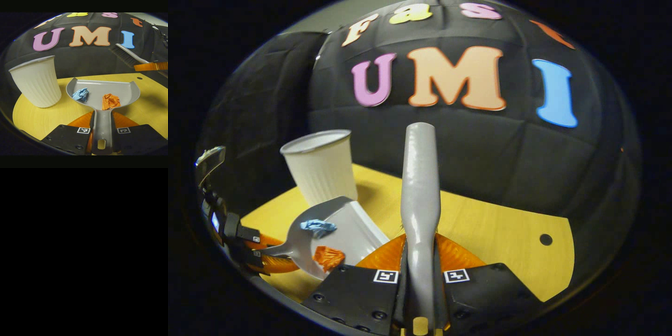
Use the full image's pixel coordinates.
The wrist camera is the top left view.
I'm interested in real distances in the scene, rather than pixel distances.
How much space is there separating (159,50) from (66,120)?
3.617ft

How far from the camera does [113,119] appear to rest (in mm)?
95

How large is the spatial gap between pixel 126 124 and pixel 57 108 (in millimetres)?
277

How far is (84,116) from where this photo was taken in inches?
4.38

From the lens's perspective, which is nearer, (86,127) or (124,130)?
(124,130)

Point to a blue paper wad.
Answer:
[80, 94]

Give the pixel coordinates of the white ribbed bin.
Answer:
(36, 81)

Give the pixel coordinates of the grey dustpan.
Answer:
(118,89)

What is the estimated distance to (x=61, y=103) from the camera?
0.312 m

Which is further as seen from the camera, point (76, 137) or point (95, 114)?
point (95, 114)

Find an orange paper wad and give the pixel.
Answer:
[110,101]

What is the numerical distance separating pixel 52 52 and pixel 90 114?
570 millimetres

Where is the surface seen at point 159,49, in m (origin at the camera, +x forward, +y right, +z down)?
(0.427, 0.818, -0.483)

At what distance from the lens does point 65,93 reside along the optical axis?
381 millimetres

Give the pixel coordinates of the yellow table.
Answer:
(155, 107)

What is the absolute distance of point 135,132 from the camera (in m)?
0.047

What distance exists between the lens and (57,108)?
0.288 meters

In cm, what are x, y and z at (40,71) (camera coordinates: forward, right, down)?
(20.2, -13.8, -4.4)

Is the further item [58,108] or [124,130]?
[58,108]

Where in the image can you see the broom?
(128,56)

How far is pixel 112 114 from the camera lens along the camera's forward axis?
11.0cm

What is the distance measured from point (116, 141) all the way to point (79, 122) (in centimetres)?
6.1

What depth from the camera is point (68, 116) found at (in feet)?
0.810
